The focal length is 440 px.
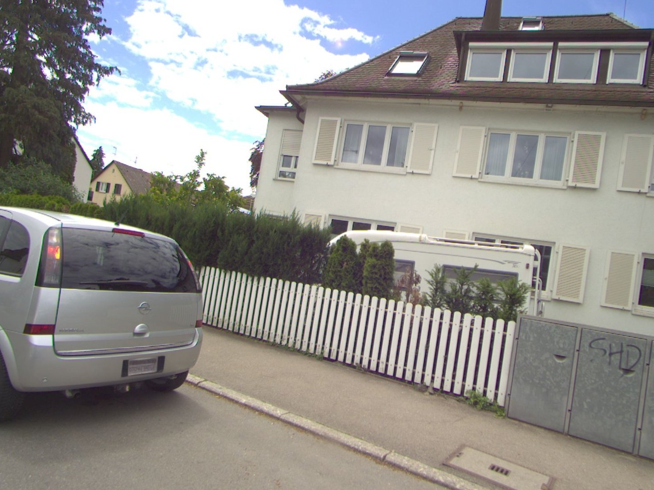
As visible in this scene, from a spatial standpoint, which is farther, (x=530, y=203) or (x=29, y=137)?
(x=29, y=137)

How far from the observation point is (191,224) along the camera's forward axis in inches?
349

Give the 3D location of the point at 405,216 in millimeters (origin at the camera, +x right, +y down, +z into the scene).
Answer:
(2309, -805, 12770)

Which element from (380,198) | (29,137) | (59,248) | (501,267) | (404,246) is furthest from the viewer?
(29,137)

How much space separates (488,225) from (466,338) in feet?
23.4

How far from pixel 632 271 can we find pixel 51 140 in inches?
871

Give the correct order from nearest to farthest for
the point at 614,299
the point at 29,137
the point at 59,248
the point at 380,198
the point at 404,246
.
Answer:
the point at 59,248, the point at 404,246, the point at 614,299, the point at 380,198, the point at 29,137

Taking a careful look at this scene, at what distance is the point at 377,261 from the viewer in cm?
662

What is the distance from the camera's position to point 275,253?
755 centimetres

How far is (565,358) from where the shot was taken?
472cm

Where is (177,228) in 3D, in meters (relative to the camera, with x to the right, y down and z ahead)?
(-2.90, -0.30, 8.98)

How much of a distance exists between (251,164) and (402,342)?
3576 centimetres

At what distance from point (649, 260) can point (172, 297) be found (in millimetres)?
11349

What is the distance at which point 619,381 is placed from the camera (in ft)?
14.3

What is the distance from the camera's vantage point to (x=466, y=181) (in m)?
12.2

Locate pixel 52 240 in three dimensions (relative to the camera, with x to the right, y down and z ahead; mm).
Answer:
(-2113, -30, 3654)

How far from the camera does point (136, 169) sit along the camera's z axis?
64.0 meters

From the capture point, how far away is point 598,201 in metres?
10.8

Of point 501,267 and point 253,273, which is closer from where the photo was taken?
point 253,273

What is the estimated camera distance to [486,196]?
11967 millimetres

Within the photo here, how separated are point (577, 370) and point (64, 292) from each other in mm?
4954

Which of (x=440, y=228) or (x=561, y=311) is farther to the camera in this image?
(x=440, y=228)

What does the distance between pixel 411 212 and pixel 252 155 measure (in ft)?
83.3
